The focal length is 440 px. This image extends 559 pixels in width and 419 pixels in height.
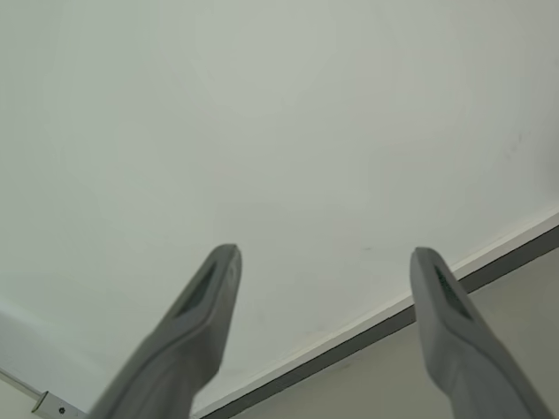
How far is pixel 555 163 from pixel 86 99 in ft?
2.35

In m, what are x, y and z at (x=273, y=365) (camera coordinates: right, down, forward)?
(-0.013, 0.345, 0.949)

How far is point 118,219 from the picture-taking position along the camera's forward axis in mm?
802

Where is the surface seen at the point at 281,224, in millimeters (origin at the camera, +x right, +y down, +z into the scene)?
(4, 27, 752)

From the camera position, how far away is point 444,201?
0.68 meters

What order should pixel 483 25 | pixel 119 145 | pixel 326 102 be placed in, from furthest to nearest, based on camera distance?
pixel 119 145 > pixel 326 102 > pixel 483 25

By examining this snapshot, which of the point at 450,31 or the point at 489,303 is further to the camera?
the point at 489,303

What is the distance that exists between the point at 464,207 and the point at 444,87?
0.669 feet

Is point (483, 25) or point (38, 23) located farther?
point (38, 23)

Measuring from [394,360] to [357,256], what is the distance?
0.21 metres

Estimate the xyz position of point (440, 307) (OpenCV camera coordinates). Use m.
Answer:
(0.033, 0.020, 0.086)

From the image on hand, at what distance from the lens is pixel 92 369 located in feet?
3.43

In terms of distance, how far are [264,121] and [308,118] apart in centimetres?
6.7

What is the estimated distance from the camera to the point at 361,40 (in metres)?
0.58

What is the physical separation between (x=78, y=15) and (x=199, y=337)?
665 mm

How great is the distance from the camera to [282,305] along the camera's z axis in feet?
2.79

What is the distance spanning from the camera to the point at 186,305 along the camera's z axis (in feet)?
0.30

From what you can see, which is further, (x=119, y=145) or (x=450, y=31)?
(x=119, y=145)

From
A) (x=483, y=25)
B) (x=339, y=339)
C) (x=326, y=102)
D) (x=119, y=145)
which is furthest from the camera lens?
(x=339, y=339)

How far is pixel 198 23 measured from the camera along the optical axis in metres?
0.61

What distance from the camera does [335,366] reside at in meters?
0.90

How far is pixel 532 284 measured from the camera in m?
0.67

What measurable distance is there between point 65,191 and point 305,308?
476mm
